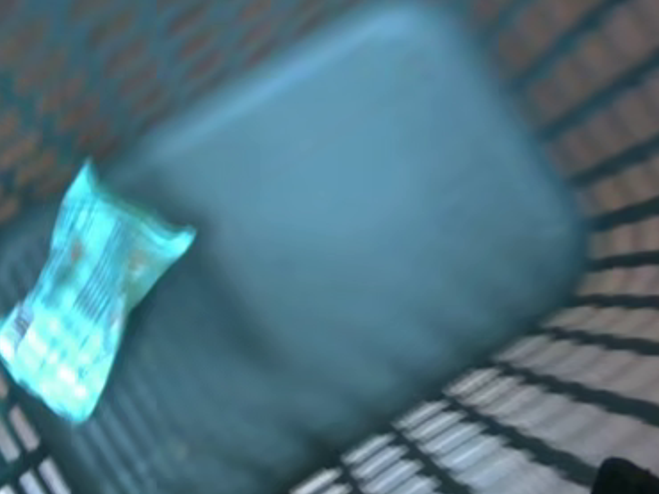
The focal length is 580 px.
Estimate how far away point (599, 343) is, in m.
0.289
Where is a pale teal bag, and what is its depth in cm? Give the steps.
Pixel: (114, 248)
Edges: (26, 388), (136, 208)
Size in the image = √((136 - 26)² + (388 - 208)²) = 211 px
True size ≈ 12.5 cm
Distance = focal length · true size / size in the image = 580 · 12.5 / 211 = 34.4 cm
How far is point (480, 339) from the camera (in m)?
0.364
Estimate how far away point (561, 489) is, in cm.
20.9
